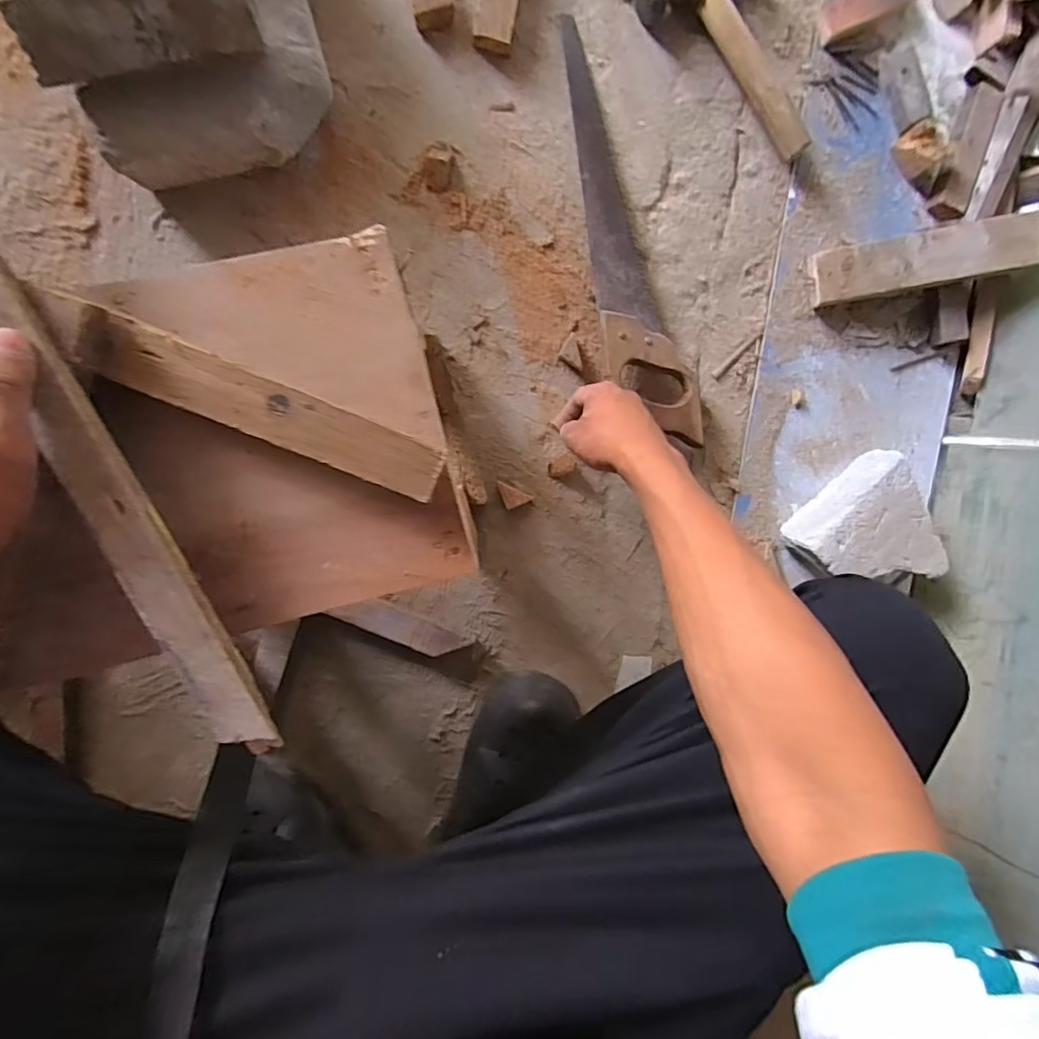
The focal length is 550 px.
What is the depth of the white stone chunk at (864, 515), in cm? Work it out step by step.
Endpoints: (780, 542), (943, 542)
True size ≈ 17.1 cm
Apparent size = 943 - 780 = 163 px
Distance = focal length * true size / apparent size = 550 * 17.1 / 163 = 57.7 cm
